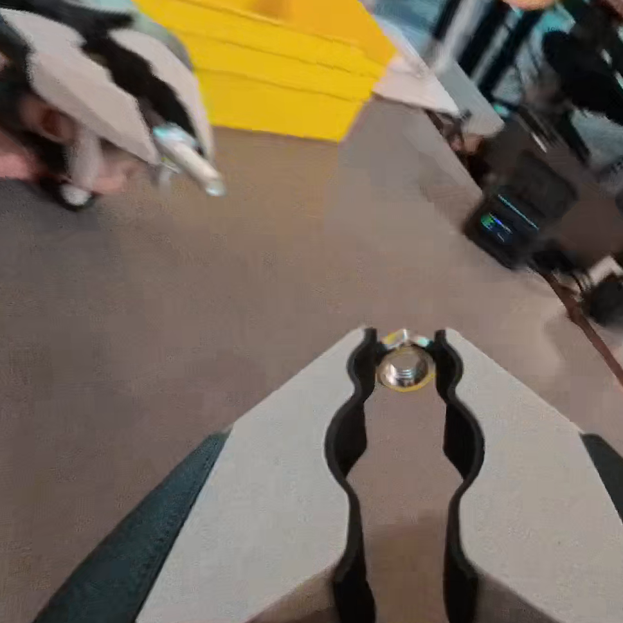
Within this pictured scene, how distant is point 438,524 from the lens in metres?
0.302

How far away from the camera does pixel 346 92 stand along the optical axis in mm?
504

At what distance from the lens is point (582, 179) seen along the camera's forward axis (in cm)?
62.8

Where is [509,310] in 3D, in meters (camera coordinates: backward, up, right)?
(-0.481, -0.001, 0.198)

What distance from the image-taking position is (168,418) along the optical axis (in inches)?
11.74

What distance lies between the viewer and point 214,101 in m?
0.471

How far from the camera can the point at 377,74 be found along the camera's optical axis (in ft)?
1.635

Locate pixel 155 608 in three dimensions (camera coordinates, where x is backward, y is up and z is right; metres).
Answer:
(-0.067, -0.039, -0.019)

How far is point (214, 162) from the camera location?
1.525 ft

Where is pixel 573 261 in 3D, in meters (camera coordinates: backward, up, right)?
(-0.600, 0.059, 0.329)

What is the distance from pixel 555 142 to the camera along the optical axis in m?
0.670

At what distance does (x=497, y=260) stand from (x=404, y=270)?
0.134m

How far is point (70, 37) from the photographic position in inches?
10.72
